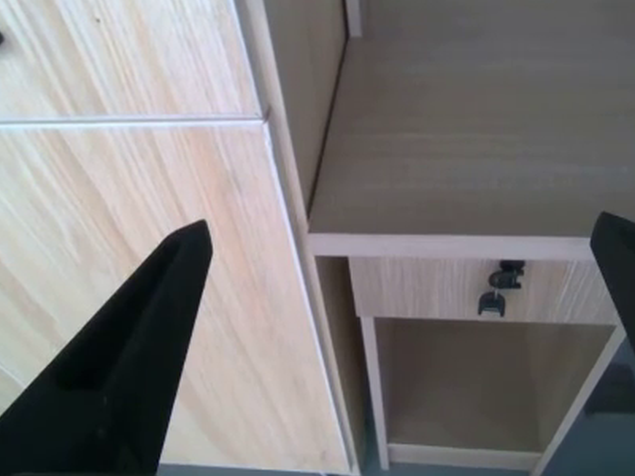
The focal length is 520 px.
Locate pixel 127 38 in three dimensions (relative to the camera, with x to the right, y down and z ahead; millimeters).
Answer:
(-111, -117, 315)

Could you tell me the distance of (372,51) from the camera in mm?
586

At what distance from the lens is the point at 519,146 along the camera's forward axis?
0.46 m

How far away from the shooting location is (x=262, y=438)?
0.78m

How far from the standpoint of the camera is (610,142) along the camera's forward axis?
448 millimetres

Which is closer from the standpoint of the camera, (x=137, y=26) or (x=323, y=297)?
(x=137, y=26)

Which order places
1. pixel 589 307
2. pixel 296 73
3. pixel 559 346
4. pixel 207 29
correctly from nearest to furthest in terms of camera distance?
pixel 207 29
pixel 296 73
pixel 589 307
pixel 559 346

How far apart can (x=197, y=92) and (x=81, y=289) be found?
0.29m

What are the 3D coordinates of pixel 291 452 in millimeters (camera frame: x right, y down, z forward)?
(-41, 343, 815)

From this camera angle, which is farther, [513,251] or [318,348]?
[318,348]

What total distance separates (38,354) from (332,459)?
0.45 metres

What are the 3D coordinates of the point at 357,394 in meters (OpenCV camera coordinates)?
(0.059, 0.226, 0.735)

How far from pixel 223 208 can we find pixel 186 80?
0.11 meters

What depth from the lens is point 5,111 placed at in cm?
37.1

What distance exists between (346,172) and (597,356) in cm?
35.6

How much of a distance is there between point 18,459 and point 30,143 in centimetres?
36.8

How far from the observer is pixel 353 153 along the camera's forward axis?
1.568 ft

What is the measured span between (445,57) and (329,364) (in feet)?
1.20

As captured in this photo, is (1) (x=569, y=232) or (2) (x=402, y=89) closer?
(1) (x=569, y=232)

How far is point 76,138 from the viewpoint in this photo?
379mm

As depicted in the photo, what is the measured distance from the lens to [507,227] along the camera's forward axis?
39.8 centimetres

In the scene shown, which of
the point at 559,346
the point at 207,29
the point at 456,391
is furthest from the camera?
the point at 456,391

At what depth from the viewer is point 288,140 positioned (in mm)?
373
